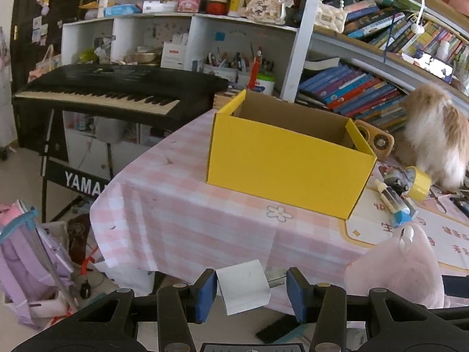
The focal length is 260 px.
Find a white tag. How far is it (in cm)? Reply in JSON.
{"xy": [244, 285], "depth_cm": 13.5}
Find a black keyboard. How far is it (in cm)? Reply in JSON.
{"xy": [114, 91], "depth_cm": 68.6}
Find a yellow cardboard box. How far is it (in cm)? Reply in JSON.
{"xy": [287, 167], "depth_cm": 36.1}
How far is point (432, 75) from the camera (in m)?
0.63
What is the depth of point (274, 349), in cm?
6.0
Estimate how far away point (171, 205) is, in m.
0.37
